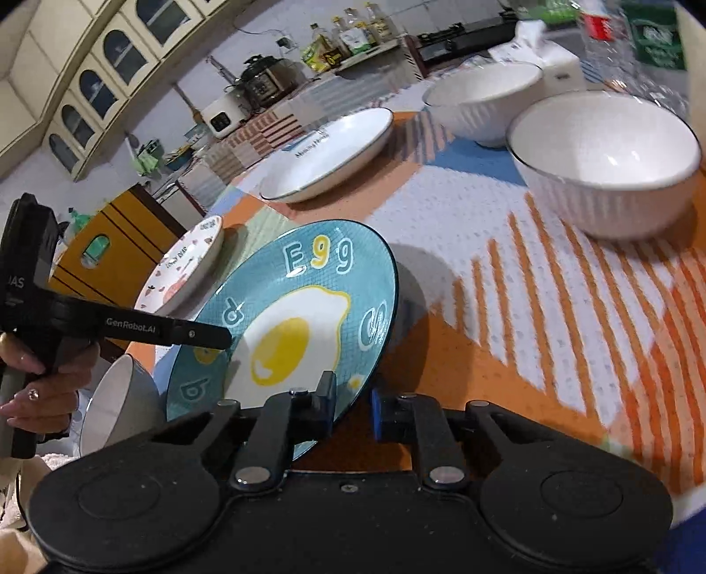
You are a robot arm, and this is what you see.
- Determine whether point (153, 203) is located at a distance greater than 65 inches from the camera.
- no
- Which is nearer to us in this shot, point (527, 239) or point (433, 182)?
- point (527, 239)
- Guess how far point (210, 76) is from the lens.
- 55.6 inches
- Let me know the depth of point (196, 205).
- 64.6 inches
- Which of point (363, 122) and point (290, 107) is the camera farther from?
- point (290, 107)
